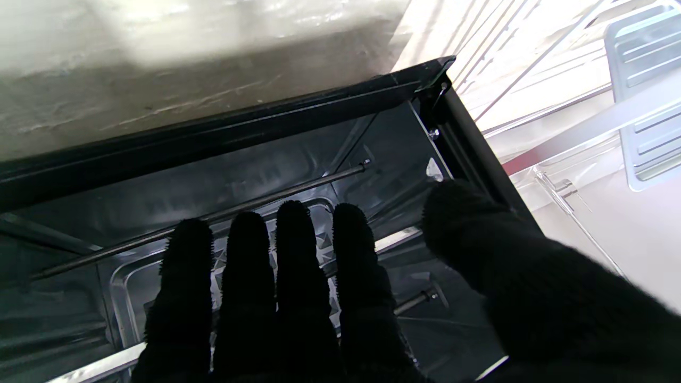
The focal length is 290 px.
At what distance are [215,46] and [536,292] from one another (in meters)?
0.14

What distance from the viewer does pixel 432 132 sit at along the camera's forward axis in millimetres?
163

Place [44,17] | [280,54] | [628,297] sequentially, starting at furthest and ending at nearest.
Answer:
[280,54] > [44,17] > [628,297]

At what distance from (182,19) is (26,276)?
6.73 inches

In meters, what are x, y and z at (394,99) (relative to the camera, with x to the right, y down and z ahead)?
(0.035, -0.050, 0.157)

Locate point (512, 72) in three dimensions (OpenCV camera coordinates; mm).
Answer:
(161, -104, 253)

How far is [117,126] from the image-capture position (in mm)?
142

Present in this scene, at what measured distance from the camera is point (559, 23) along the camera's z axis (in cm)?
20.8

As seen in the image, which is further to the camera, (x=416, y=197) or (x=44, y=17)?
(x=416, y=197)

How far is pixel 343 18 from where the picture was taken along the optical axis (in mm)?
137

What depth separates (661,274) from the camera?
48.7cm

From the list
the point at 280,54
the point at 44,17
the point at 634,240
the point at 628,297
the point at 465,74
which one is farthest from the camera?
the point at 634,240

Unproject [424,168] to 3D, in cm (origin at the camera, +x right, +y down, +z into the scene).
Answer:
(5.6, -1.3, 17.1)

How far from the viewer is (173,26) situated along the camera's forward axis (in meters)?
0.11

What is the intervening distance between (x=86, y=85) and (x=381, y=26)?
0.452ft

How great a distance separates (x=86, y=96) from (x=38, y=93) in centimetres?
1.5

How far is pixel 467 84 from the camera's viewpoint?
232mm

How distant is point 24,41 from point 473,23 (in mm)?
217

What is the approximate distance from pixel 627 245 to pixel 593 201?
0.09m

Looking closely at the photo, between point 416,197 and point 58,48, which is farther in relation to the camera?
point 416,197

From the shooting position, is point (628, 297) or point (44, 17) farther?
point (44, 17)

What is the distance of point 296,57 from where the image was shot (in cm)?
14.8

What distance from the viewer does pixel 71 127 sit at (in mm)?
130
